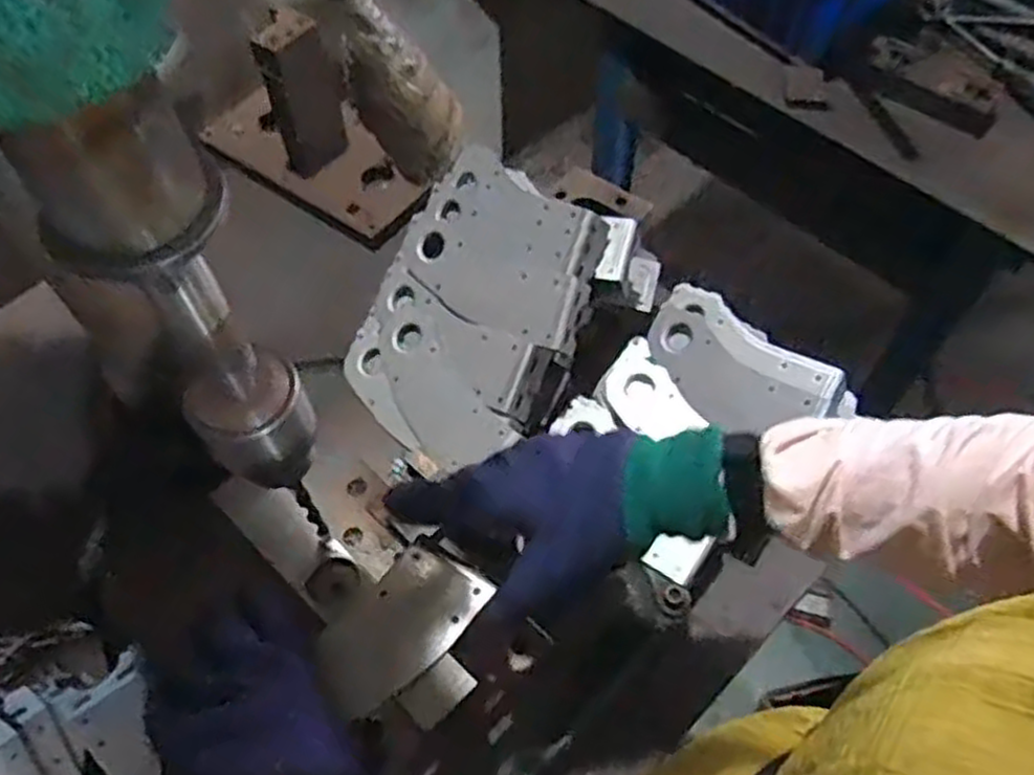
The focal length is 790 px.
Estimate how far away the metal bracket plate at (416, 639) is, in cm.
47.3
